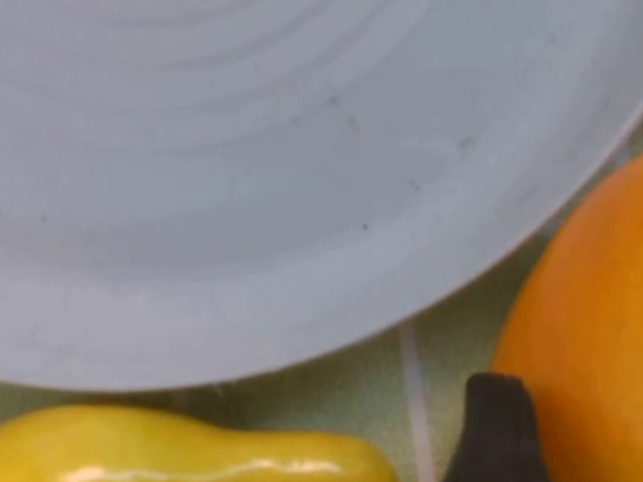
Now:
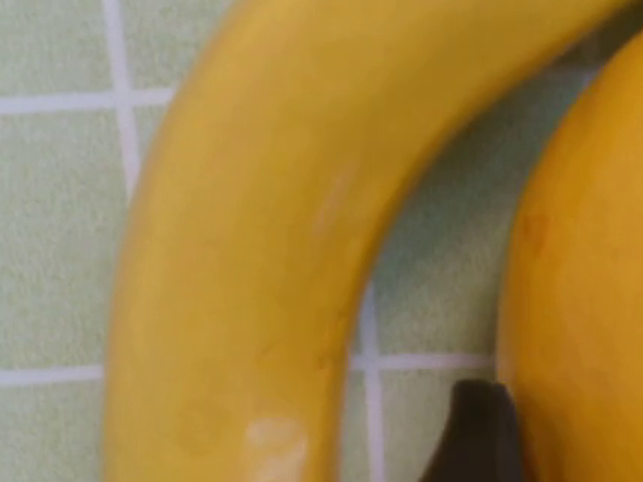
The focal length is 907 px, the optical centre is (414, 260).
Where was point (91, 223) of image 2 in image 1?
out of view
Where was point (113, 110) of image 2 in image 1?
out of view
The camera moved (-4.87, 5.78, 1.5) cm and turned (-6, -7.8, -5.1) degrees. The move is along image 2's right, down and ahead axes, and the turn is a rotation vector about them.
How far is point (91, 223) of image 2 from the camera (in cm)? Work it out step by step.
In image 1: out of view, so can't triangulate
Depth ≈ 16.6 cm
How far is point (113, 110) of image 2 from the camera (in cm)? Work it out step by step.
In image 1: out of view, so can't triangulate
Depth ≈ 16.0 cm
